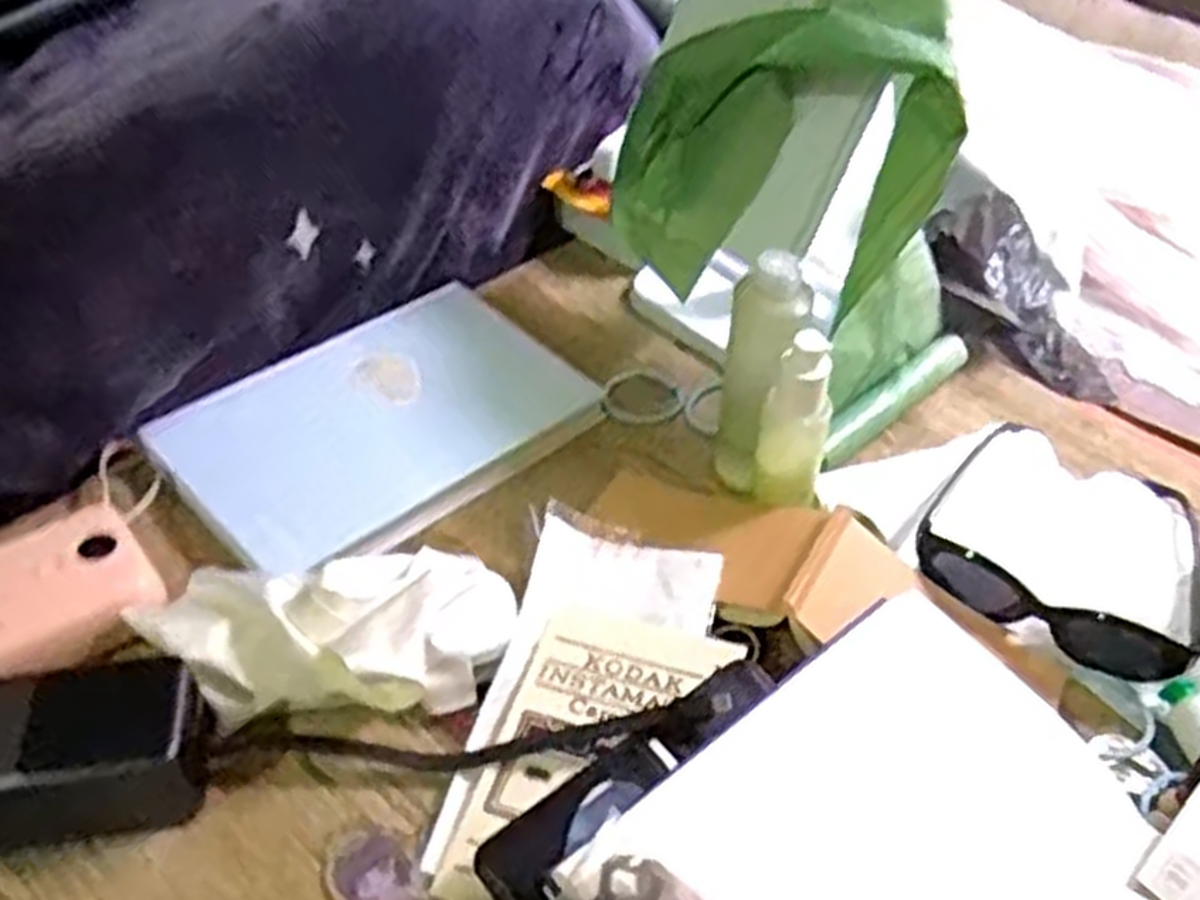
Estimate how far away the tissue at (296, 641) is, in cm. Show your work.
Opposite edges: (138, 636), (517, 604)
Actual size ≈ 17.2 cm
Size in pixels = sqrt((517 - 138)^2 + (636 - 604)^2) = 380 px
Focal length ≈ 1100 px
Depth = focal length * actual size / size in pixels = 1100 * 17.2 / 380 = 49.8 cm
